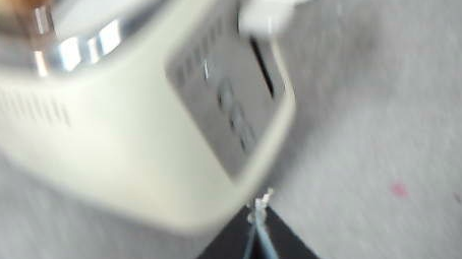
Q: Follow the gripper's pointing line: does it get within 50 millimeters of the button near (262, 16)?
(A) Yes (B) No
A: (A)
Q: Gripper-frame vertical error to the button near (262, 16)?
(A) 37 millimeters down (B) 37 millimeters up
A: (B)
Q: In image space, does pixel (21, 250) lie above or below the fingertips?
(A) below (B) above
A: (A)
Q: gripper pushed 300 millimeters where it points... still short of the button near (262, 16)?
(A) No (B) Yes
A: (A)
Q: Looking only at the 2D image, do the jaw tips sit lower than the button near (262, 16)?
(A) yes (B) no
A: (A)
